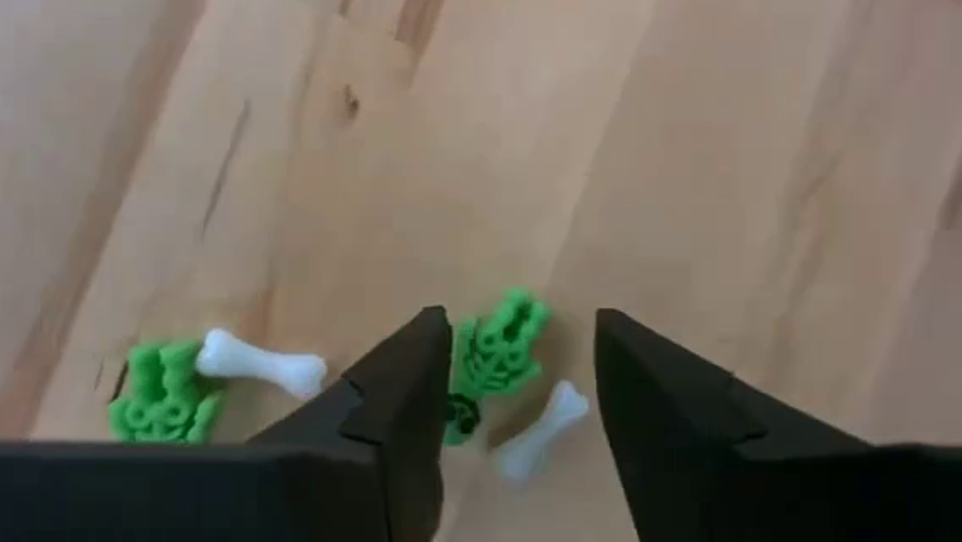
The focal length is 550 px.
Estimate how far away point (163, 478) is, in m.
0.03
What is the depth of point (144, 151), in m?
0.11
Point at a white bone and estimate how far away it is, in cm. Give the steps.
Pixel: (539, 432)
Edge pixels: (501, 473), (579, 391)
Apparent span = √((579 − 501)² + (473 − 391)²) = 113 px
Actual span ≈ 2.5 cm
Depth = focal length × actual span ÷ apparent span = 550 × 2.5 ÷ 113 = 12.2 cm
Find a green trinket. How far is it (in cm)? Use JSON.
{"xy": [498, 351], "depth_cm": 10.9}
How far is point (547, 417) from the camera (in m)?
0.12
